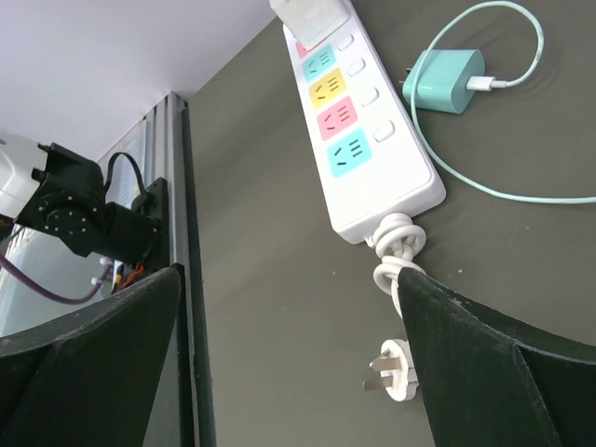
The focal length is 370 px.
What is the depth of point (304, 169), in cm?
34.9
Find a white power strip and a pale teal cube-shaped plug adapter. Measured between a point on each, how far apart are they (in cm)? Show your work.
White power strip: pixel (377, 172), depth ≈ 25.7 cm
Pale teal cube-shaped plug adapter: pixel (441, 90), depth ≈ 25.7 cm
Difference across the image ≈ 7.4 cm
Depth difference = 25.7 − 25.7 = 0.0 cm
Total distance = √(difference across the image² + depth difference²) = √(7.4² + 0.0²) = 7.4 cm
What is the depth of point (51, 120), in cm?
63.4
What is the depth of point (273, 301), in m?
0.308
